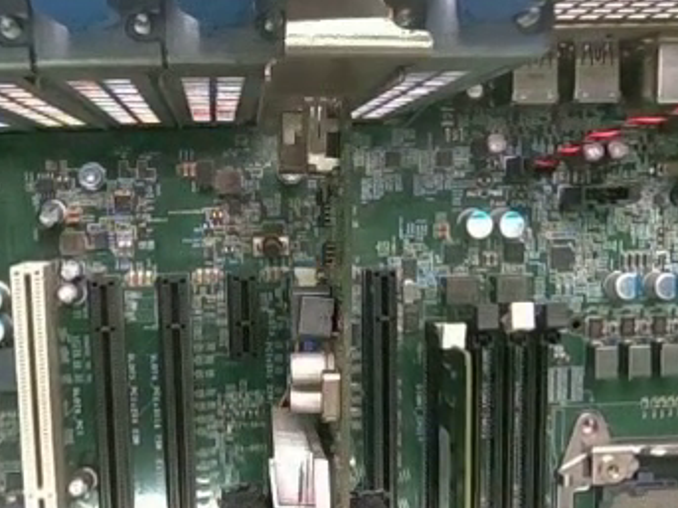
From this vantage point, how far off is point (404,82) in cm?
15.5 cm
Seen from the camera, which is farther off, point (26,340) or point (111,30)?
Point (26,340)
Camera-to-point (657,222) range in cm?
25.1 cm
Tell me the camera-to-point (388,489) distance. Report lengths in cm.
24.1 cm
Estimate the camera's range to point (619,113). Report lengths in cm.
24.2 cm
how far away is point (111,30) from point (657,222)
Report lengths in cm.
18.9 cm
